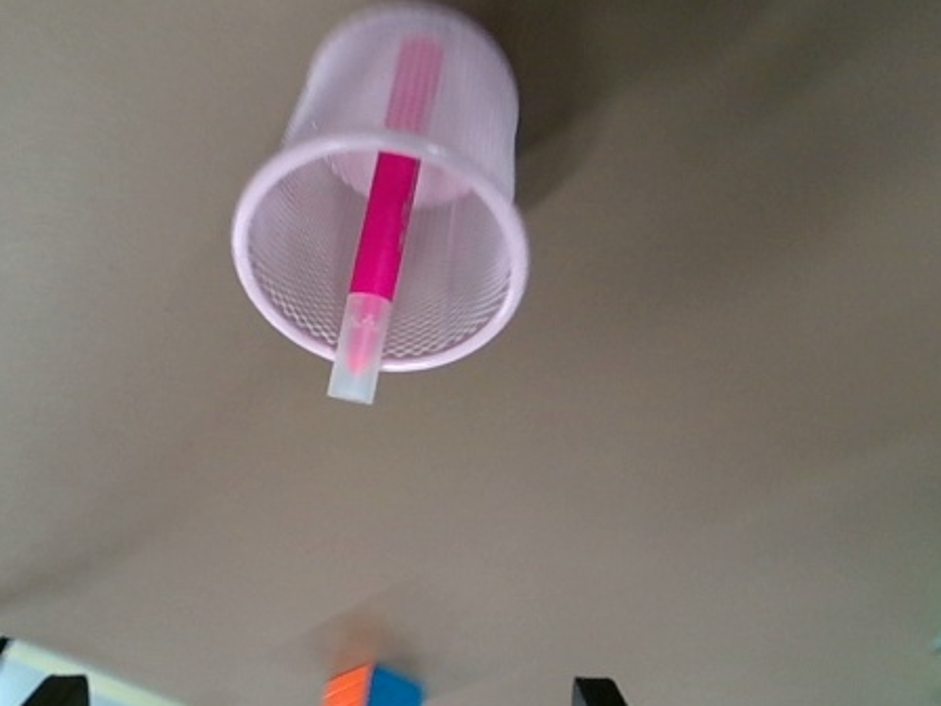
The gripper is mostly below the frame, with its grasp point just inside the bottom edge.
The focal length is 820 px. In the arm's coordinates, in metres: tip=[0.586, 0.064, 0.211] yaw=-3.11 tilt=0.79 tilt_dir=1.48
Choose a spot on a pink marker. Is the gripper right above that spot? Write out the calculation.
Pink marker: pixel (387, 221)
Going straight down, the gripper lands at: (408, 212)
Gap right in the image ~ -0.007 m
Gap up in the image ~ -0.002 m
Image right, in the arm's axes = (cos(yaw), sin(yaw)) = (cos(-3.11), sin(-3.11)) = (-1.000, -0.032)
Image up, in the arm's axes = (-sin(yaw), cos(yaw)) = (0.032, -1.000)
Move = gap right * image right + gap up * image up = -0.007 * (-1.000, -0.032) + (-0.002) * (0.032, -1.000) = (0.007, 0.002) m
New position = tip + move = (0.586, 0.064) + (0.007, 0.002) = (0.593, 0.066) m
Distance to move = sqrt(0.007**2 + 0.002**2) = 0.007 m
Lined up (within 0.02 m)? 0.007 < 0.02, so yes
